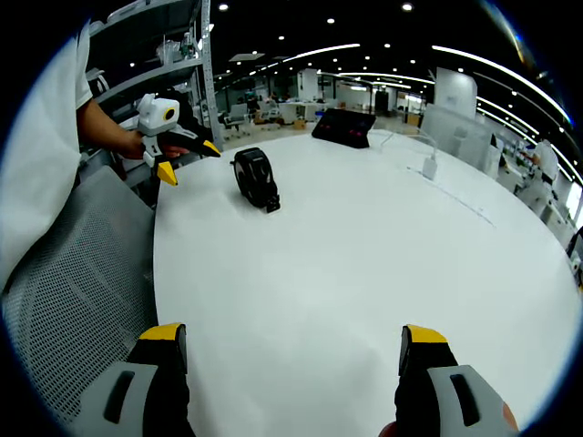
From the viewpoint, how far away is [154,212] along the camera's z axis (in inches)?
13.75

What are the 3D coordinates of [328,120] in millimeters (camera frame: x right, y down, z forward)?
(131, -423, 648)

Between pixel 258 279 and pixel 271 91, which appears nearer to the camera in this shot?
pixel 258 279

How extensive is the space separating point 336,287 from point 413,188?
302 mm

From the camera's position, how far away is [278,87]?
15.426 feet

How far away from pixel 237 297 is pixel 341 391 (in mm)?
131

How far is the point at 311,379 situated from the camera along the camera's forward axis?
0.385 ft

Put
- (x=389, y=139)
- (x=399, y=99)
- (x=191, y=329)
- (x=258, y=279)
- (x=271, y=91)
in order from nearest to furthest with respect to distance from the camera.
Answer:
(x=191, y=329) → (x=258, y=279) → (x=389, y=139) → (x=399, y=99) → (x=271, y=91)

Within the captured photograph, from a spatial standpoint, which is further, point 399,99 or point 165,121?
point 399,99

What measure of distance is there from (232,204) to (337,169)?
24.8cm

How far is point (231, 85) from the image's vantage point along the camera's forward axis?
428.9cm

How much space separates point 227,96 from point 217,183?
581.5cm

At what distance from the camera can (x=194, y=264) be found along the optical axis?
0.216m

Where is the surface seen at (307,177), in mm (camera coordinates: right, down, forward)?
(28, -112, 394)

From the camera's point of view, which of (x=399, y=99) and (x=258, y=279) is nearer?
(x=258, y=279)

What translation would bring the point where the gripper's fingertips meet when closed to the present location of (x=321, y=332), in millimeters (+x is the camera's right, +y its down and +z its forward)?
(19, 26, 23)

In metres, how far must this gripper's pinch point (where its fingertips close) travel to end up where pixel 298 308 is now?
0.044

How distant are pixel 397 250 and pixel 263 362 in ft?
0.633

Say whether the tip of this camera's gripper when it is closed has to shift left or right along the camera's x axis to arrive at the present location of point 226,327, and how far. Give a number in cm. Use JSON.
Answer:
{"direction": "left", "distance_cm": 6.6}

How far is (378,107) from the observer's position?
14.431 ft

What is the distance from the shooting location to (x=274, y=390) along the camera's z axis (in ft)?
0.362

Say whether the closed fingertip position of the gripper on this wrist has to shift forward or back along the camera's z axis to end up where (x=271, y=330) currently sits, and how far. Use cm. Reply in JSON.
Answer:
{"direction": "forward", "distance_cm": 2.6}

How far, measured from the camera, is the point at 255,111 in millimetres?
4498

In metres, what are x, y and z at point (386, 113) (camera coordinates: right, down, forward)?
(2.693, -3.421, 4.399)

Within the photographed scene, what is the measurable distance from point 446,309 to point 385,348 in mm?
86

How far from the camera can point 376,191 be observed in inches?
13.17

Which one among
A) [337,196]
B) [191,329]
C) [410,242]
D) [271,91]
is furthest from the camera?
[271,91]
